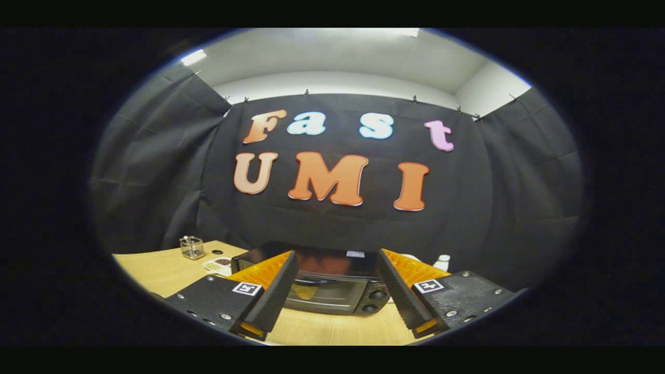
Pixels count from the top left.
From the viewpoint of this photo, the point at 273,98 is 43.9 in away.
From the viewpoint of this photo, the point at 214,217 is 40.0 in away.
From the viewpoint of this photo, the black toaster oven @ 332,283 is 11.4 in away.
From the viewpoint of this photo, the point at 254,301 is 2.5 in away.
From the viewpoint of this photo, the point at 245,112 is 44.3 in away.
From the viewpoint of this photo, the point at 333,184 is 37.2 in away.
